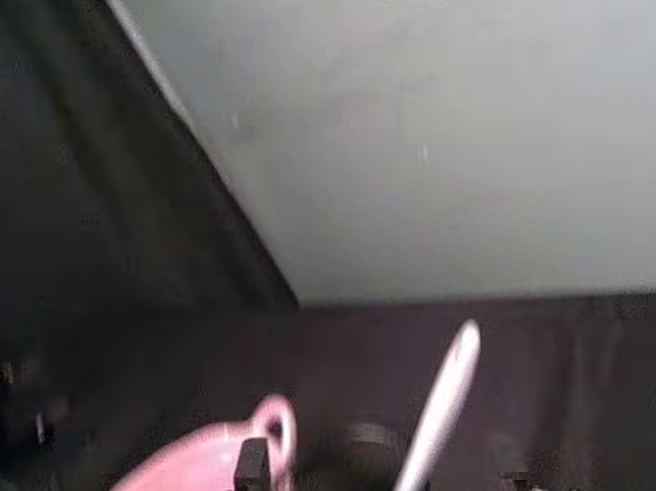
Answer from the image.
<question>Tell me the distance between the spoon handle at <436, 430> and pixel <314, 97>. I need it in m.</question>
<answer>around 0.694 metres</answer>
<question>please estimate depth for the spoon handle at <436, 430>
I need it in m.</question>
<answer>around 0.196 metres</answer>
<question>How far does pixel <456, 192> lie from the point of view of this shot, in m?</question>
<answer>around 0.803 metres</answer>
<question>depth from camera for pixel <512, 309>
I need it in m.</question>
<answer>around 0.483 metres</answer>
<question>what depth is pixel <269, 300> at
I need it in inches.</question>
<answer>around 42.5 inches</answer>
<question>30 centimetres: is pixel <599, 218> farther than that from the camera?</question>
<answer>yes</answer>
